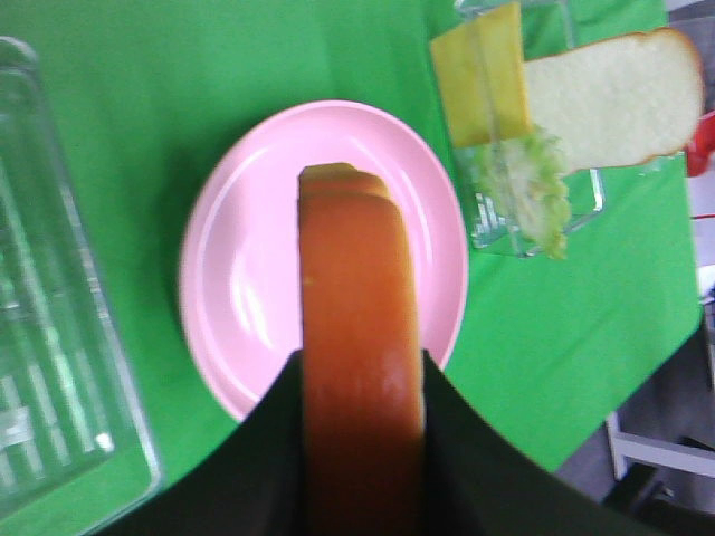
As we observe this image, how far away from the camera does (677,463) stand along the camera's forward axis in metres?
1.980

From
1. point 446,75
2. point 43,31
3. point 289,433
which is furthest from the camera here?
point 446,75

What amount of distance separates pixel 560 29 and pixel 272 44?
0.276 meters

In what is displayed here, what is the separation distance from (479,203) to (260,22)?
21.6cm

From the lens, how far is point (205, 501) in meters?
0.066

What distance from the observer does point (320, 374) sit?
81 mm

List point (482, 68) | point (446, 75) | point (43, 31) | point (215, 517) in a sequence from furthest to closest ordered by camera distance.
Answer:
point (446, 75) > point (482, 68) > point (43, 31) > point (215, 517)

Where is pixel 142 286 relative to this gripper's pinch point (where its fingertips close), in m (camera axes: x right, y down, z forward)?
(-0.109, -0.010, 0.163)

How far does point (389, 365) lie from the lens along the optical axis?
8.2 centimetres

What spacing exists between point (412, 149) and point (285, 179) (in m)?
0.094

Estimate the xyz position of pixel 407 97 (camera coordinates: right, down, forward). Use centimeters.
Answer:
(3.8, -10.8, 40.9)

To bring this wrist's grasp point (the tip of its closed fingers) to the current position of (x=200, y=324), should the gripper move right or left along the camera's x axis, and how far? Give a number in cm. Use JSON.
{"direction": "left", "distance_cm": 7.9}

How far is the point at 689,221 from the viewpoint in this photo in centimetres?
72.5

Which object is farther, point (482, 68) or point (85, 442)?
point (482, 68)

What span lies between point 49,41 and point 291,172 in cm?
13.7

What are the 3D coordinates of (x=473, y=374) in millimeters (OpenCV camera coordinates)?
(95, 106, 445)

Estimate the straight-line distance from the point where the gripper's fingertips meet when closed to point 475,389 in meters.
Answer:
0.351

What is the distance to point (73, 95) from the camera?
26.9 centimetres

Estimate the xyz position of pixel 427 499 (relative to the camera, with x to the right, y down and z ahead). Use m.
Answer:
(0.011, 0.040, 0.086)

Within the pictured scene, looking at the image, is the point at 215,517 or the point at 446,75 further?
the point at 446,75

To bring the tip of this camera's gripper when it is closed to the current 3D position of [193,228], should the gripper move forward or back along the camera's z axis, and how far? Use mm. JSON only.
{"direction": "forward", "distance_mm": 151}

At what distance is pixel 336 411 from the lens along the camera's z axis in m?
0.080

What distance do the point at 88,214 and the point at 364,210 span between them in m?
0.223

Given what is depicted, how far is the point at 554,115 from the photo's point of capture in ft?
1.541

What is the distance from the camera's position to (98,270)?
0.890 feet

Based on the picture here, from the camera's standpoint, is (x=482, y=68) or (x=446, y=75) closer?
(x=482, y=68)
